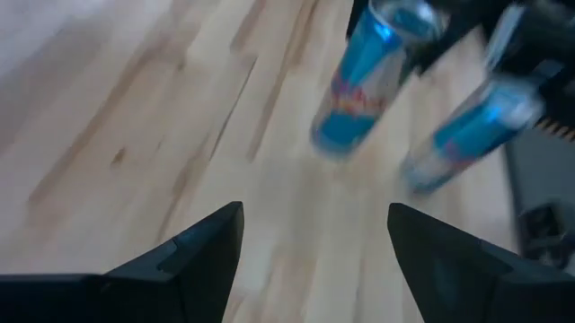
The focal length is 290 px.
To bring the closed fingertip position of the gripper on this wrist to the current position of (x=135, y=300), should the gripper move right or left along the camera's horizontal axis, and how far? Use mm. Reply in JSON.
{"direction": "left", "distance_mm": 34}

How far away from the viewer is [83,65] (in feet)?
1.094

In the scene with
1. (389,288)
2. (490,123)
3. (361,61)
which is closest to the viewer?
(361,61)

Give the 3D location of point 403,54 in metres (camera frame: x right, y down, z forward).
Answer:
(0.078, -0.075, 0.197)

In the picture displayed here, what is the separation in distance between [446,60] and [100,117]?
0.515 metres

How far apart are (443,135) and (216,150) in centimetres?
23.2

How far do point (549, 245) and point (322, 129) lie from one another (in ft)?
0.875

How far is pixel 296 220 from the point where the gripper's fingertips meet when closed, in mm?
189

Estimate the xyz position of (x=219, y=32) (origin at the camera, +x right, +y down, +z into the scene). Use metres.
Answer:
(-0.099, -0.185, 0.407)

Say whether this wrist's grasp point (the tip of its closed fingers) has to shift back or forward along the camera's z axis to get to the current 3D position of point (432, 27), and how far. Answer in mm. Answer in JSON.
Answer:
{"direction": "forward", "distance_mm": 78}

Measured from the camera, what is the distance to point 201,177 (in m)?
0.297

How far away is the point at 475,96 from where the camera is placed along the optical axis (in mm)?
250

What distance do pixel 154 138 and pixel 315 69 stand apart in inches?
9.21

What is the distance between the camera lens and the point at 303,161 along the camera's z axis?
0.331m

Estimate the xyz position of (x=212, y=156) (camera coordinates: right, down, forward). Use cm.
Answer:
(-8.3, -0.8, 31.1)

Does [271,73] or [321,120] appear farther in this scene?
[271,73]

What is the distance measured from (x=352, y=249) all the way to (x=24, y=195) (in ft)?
1.001

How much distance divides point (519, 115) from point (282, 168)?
8.57 inches

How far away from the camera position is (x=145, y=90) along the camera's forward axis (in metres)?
0.335

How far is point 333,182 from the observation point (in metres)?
0.325

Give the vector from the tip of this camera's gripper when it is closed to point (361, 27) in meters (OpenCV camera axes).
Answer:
(0.042, -0.118, 0.100)

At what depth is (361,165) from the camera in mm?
345

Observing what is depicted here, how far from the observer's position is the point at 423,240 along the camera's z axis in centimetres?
8.2

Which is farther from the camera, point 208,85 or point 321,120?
point 208,85

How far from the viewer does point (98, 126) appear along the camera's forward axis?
0.984 feet

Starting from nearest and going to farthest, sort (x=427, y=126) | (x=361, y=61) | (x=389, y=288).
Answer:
(x=361, y=61) → (x=389, y=288) → (x=427, y=126)

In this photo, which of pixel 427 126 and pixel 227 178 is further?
pixel 427 126
